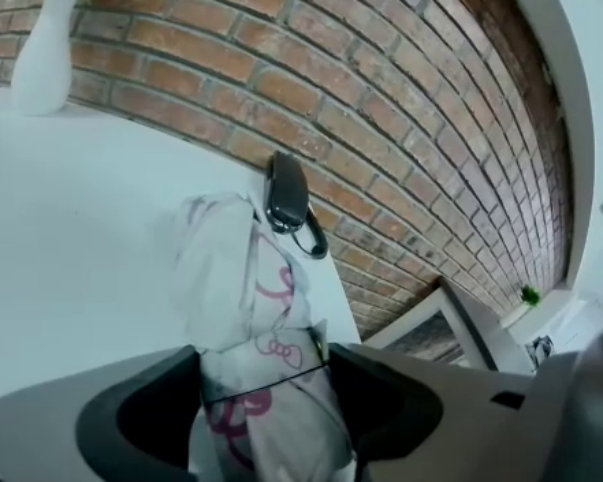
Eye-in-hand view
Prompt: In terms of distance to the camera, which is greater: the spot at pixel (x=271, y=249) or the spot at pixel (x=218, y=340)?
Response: the spot at pixel (x=271, y=249)

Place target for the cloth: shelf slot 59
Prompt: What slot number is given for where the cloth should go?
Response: The cloth should go in shelf slot 59.

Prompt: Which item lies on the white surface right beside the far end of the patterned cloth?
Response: A black object with a loop

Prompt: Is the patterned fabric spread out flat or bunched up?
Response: The fabric is bunched up.

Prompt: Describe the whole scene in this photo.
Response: A wide-angle view shows a gripper with dark fingers around a white cloth patterned with pink and purple designs, over a white surface. A black object with a loop lies next to the cloth, and part of a white object stands at the upper left. Behind them is a brick wall that looks curved, with a bit of greenery off to the right.

